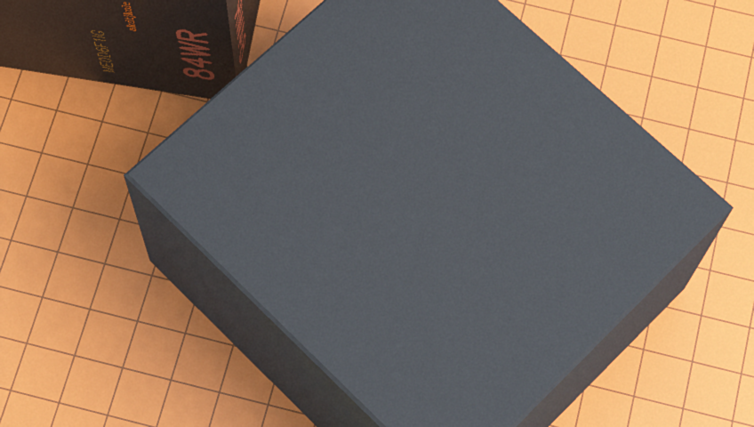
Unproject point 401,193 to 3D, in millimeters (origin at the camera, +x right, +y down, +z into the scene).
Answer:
(5, -4, 372)

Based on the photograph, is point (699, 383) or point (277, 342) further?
point (699, 383)

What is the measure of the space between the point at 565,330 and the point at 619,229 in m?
0.026

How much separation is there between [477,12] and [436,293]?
0.067m

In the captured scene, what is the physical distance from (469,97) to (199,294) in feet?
0.265

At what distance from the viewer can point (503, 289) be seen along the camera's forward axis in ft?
1.197

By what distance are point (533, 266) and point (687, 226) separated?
35mm

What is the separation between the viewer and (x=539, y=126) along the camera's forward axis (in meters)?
0.378

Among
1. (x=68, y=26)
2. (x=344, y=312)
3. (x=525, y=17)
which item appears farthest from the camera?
(x=525, y=17)

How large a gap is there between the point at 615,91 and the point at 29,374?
16.5 cm

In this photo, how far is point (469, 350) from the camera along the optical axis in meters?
0.360

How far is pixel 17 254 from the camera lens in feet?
1.399

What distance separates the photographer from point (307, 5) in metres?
0.453

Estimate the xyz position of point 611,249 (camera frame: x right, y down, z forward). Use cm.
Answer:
(5.0, 0.8, 36.9)

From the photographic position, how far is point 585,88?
38.2cm

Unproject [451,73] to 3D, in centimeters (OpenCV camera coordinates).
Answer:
(1.6, -3.1, 38.3)

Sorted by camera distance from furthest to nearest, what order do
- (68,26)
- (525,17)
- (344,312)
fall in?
(525,17)
(68,26)
(344,312)

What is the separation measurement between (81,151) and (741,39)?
0.174 meters

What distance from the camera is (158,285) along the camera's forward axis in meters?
0.425

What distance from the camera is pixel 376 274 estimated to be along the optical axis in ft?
1.199

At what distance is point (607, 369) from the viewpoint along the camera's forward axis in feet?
1.376

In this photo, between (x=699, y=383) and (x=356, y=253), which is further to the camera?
(x=699, y=383)
